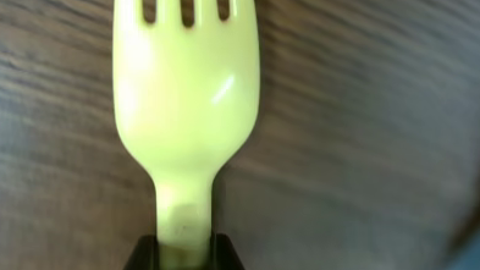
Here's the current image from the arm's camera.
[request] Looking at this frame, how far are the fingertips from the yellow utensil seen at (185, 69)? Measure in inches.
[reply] roughly 1.8 in
